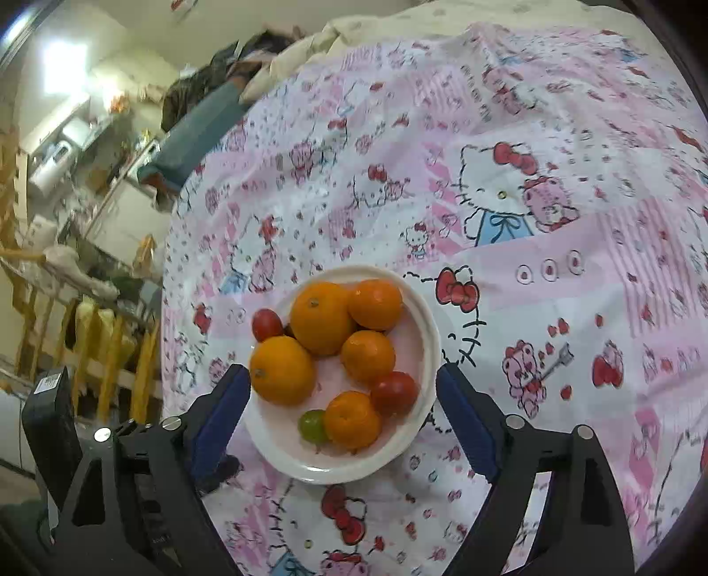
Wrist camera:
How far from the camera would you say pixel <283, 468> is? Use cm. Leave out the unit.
18.8
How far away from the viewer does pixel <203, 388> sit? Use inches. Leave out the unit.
12.2
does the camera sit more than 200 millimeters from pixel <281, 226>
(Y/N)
Y
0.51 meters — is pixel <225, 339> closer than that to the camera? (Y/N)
Y
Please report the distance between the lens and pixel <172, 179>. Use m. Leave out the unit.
0.442
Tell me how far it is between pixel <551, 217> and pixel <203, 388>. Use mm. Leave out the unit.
424
